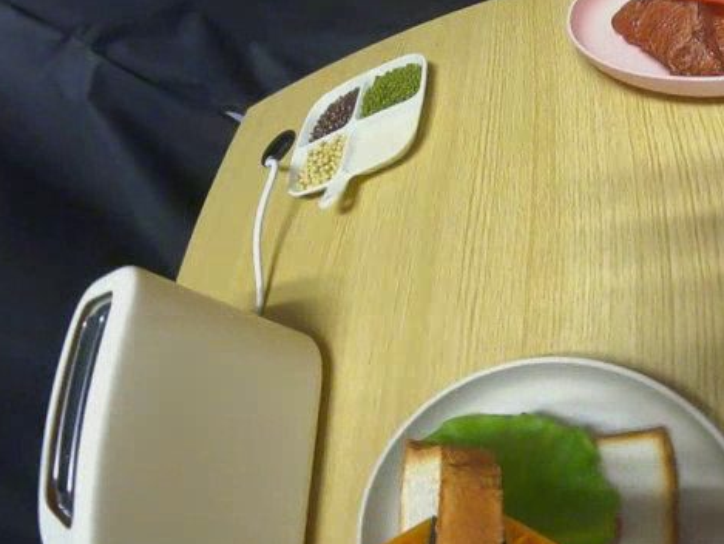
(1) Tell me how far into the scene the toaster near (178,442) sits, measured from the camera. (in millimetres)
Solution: Approximately 245 millimetres.
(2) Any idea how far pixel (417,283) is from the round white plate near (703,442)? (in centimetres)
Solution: Approximately 22.3 centimetres.
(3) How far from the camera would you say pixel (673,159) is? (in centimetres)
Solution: Approximately 25.9 centimetres.
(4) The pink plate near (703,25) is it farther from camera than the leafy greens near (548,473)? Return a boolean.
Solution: True
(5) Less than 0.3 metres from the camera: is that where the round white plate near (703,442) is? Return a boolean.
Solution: True
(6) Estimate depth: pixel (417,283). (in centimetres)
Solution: Approximately 35.1 centimetres.
